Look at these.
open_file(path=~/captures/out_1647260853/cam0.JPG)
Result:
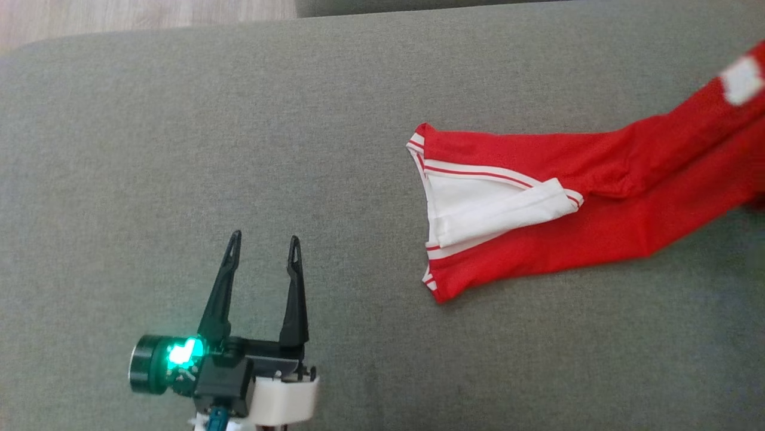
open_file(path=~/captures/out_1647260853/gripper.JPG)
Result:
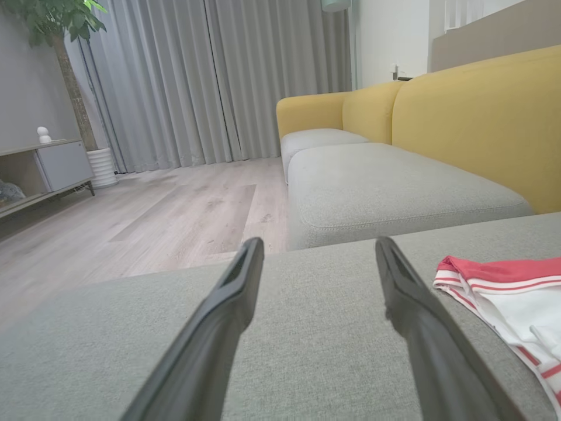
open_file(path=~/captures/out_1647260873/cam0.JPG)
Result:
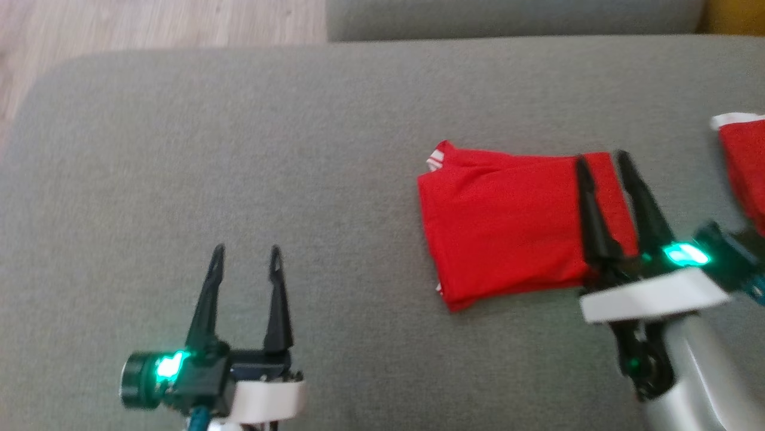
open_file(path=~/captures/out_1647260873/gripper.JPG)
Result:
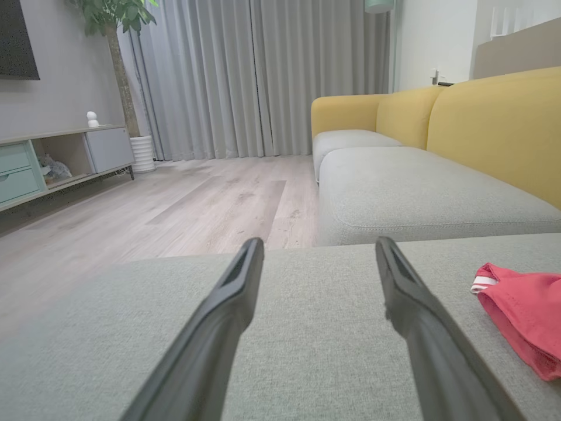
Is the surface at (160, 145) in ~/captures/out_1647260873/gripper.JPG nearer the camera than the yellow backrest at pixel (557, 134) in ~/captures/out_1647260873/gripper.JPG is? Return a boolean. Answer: False
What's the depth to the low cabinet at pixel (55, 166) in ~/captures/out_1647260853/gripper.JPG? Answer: 2.29 metres.
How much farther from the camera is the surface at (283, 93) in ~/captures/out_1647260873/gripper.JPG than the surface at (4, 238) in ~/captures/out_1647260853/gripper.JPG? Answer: 1.58 metres.
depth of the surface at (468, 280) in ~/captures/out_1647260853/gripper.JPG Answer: 0.23 metres.
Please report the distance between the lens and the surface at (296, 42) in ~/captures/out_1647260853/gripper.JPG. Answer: 3.25 metres.
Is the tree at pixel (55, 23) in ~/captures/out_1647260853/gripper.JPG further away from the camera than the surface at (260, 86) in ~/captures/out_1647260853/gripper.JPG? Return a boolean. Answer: False
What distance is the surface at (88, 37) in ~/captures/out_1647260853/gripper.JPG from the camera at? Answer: 2.64 metres.
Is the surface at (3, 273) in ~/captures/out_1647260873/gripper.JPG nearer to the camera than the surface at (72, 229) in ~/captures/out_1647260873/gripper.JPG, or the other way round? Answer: The surface at (3, 273) in ~/captures/out_1647260873/gripper.JPG.
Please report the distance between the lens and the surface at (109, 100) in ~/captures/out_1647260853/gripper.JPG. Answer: 3.46 metres.
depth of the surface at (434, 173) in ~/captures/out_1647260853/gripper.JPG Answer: 0.75 metres.
